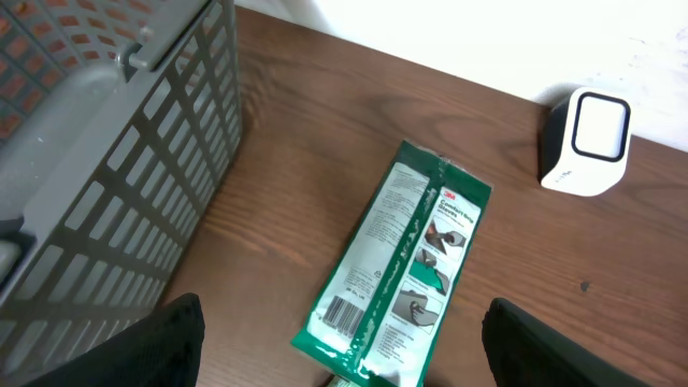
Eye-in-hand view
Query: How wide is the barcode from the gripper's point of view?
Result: 3.5 centimeters
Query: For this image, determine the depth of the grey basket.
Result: 20.0 centimeters
